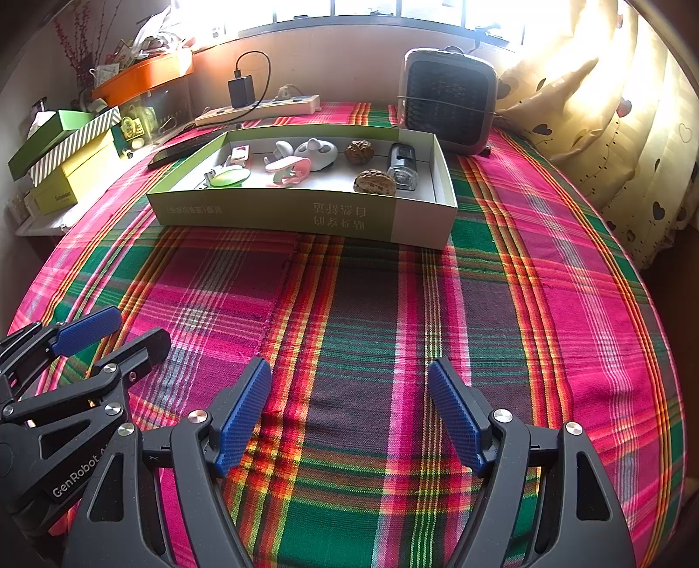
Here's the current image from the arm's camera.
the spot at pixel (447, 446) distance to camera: 3.9 inches
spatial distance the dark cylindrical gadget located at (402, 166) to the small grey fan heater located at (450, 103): 5.3 inches
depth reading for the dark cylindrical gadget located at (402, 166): 8.0 inches
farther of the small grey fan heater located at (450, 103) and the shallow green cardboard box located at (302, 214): the small grey fan heater
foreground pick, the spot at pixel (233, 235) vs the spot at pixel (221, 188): the spot at pixel (221, 188)
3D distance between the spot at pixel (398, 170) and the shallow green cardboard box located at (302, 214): 3.8 inches
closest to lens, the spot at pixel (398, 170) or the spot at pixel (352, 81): the spot at pixel (398, 170)
